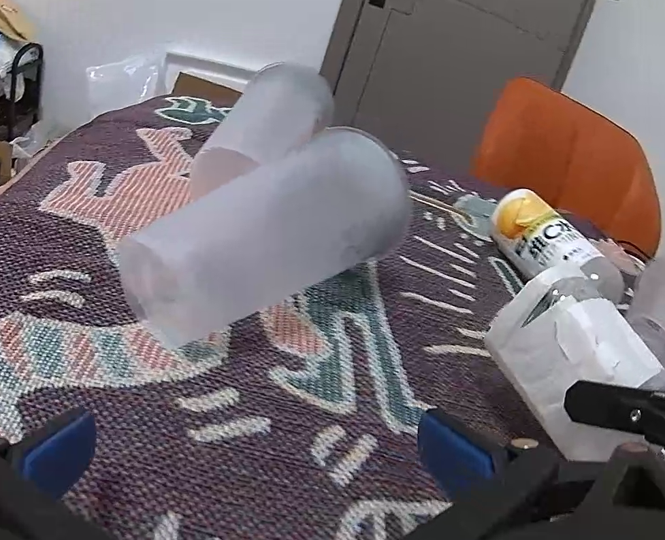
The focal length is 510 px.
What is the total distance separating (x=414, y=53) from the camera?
1.644m

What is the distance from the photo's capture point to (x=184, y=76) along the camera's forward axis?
1.585m

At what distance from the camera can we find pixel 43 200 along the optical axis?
10.93 inches

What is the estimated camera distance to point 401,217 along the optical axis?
28.4 cm

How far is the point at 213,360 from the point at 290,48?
1.617m

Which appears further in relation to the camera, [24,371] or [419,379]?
[419,379]

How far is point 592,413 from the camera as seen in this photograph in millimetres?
180

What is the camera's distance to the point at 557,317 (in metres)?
0.221

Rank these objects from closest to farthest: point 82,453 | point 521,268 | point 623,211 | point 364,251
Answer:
point 82,453 < point 364,251 < point 521,268 < point 623,211

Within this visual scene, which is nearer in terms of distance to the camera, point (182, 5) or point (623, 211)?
point (623, 211)

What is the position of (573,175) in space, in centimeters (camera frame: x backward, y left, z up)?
(-91.0, -48.0, 18.7)

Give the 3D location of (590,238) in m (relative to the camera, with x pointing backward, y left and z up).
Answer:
(-0.624, -0.353, 0.045)

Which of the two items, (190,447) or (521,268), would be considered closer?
(190,447)

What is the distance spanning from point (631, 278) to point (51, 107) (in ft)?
6.122

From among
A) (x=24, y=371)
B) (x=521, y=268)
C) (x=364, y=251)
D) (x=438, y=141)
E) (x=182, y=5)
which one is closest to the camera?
(x=24, y=371)

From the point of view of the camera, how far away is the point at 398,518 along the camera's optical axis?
18.6cm

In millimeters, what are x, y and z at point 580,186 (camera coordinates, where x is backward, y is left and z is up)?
(-911, -497, 166)

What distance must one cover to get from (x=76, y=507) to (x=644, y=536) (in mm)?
161

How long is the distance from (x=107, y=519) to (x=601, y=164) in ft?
3.352

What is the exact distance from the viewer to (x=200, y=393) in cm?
20.2

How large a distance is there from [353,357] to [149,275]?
0.114 meters

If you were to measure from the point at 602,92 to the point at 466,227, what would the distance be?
1400mm

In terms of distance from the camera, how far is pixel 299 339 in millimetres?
260
